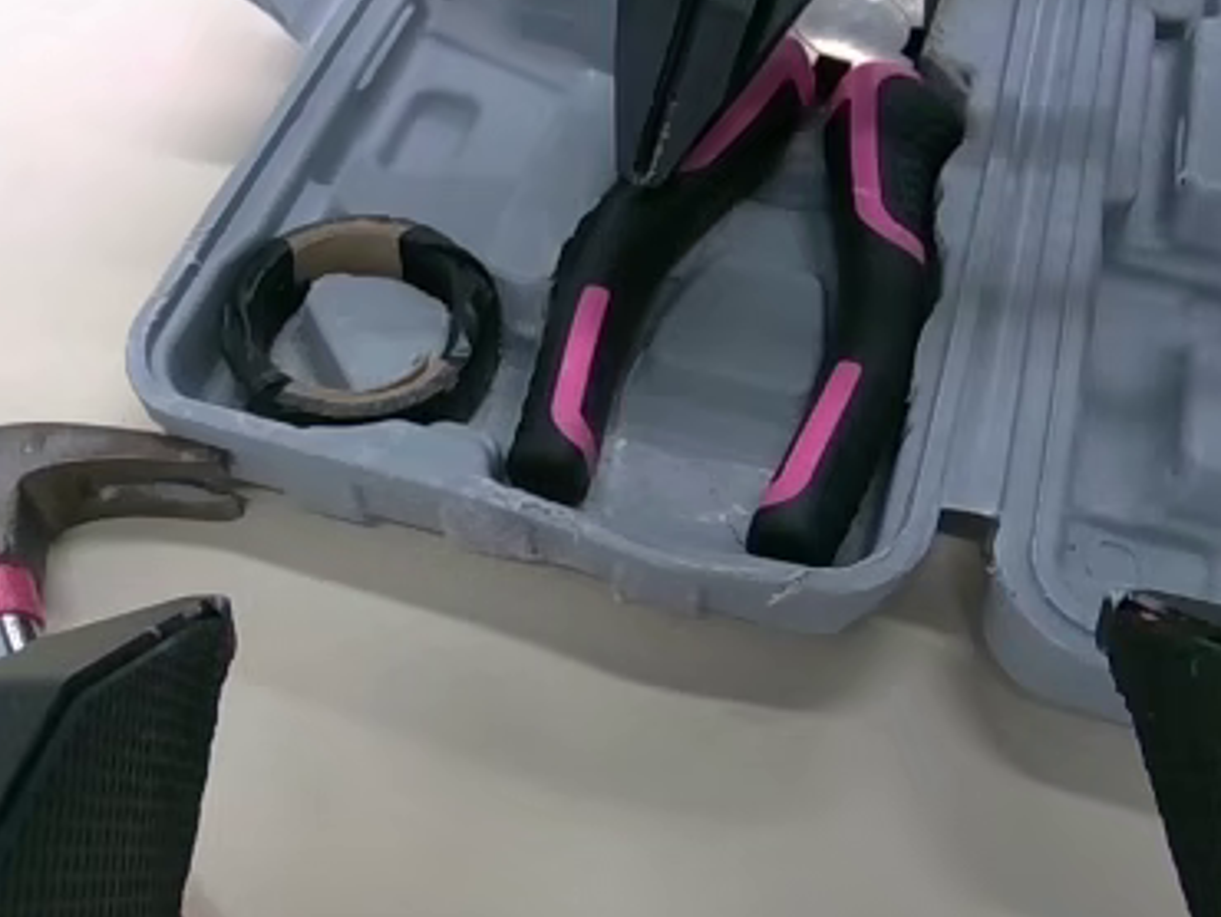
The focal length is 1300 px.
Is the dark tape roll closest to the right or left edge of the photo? left
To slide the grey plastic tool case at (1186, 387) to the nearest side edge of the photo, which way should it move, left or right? right
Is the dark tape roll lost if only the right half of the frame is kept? yes
